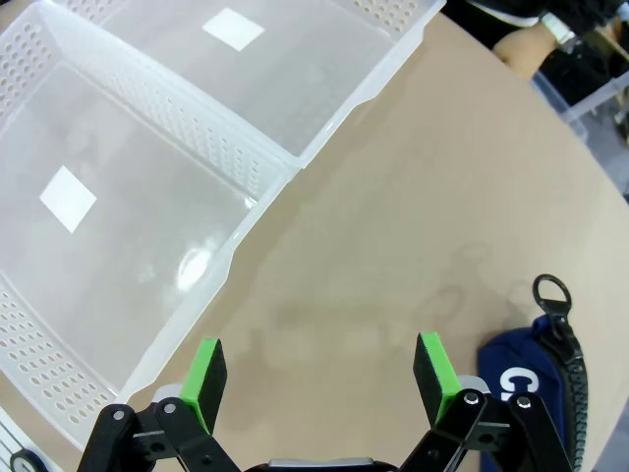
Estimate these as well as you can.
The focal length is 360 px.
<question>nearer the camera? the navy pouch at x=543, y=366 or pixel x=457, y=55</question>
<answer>the navy pouch at x=543, y=366</answer>
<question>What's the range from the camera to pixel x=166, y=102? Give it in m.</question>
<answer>approx. 0.221 meters</answer>
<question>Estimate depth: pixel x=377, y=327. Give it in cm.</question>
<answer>approx. 26.7 centimeters</answer>
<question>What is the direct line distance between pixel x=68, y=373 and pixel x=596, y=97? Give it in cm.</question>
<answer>approx. 193.9 centimeters</answer>
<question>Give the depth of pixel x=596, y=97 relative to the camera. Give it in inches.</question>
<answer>approx. 46.6 inches</answer>
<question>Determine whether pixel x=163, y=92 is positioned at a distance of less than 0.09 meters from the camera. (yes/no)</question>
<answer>no</answer>
